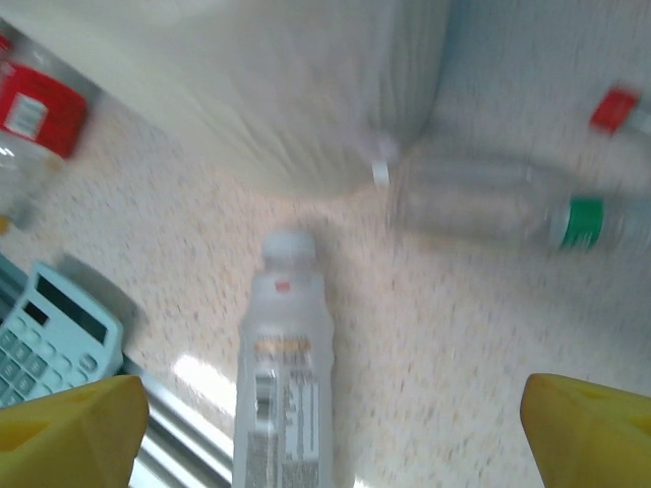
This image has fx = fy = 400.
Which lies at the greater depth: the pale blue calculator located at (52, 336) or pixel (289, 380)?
The pale blue calculator located at (52, 336).
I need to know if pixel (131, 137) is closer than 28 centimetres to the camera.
No.
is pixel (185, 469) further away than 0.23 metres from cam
Yes.
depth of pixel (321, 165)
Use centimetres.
24 centimetres.
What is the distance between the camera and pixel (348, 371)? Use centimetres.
30 centimetres.
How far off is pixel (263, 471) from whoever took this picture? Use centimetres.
23 centimetres.
